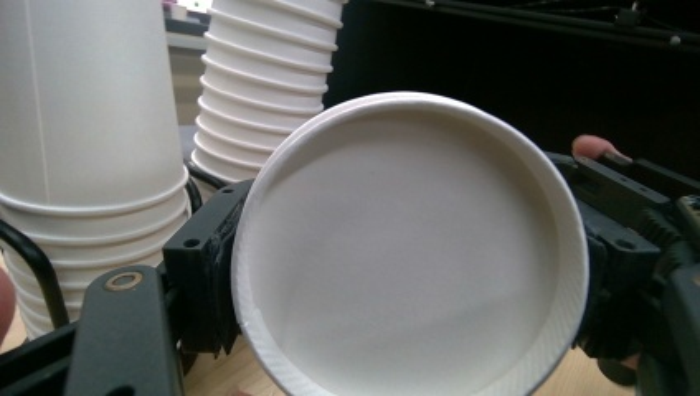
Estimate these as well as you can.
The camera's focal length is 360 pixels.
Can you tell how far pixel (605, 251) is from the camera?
~2.9 in

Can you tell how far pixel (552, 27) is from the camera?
~35.4 in

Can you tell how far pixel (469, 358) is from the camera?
~3.1 in

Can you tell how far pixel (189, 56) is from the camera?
~62.3 in

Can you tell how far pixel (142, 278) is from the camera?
~2.7 in

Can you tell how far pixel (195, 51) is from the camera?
~62.7 in

